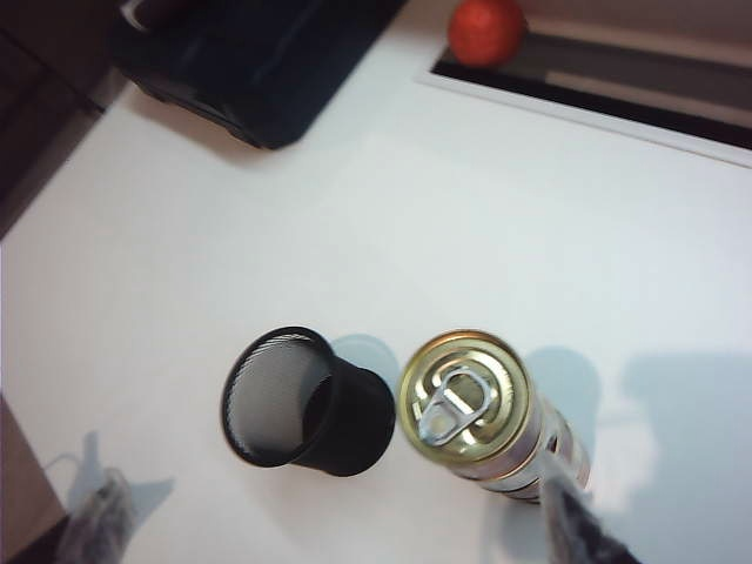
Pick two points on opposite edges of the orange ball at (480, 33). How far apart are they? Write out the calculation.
Real size ≈ 7.2 cm
Edge pixels: (448, 33), (523, 33)
Apparent size = 523 − 448 = 75 px
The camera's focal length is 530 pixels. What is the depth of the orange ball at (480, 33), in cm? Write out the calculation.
Depth = focal length × real size / apparent size = 530 × 7.2 / 75 = 50.9 cm
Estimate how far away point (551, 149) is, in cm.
45.9
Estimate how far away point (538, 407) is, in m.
0.223
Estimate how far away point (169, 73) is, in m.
0.631
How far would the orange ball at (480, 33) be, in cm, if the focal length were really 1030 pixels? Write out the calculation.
Depth = focal length × real size / apparent size = 1030 × 7.2 / 75 = 98.9 cm
